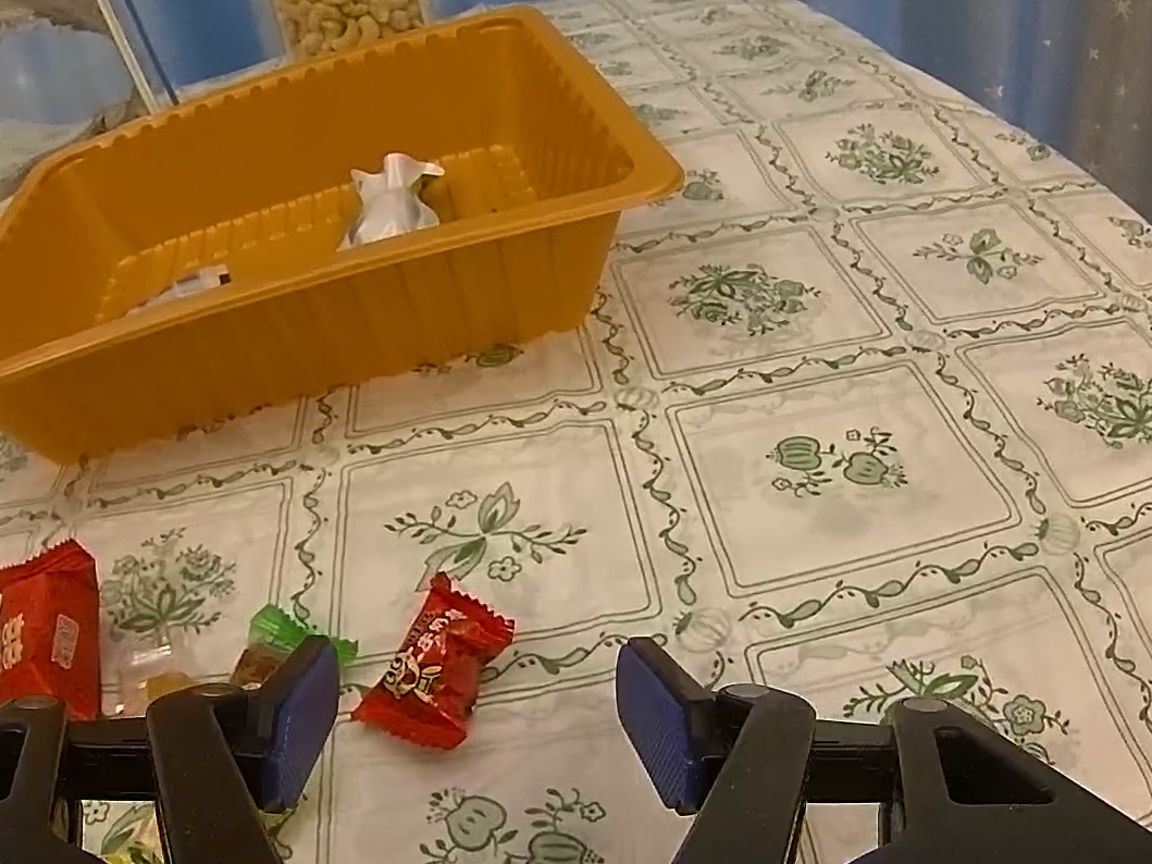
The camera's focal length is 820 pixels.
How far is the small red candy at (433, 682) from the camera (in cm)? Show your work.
Actual span ≈ 3.6 cm
Edges: (400, 739), (481, 602)
Span in the image = √((481 − 400)² + (739 − 602)²) = 159 px
Depth = focal length × actual span / span in the image = 820 × 3.6 / 159 = 18.6 cm
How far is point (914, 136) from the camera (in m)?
0.332
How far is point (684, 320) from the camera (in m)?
0.271
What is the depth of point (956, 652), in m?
0.161
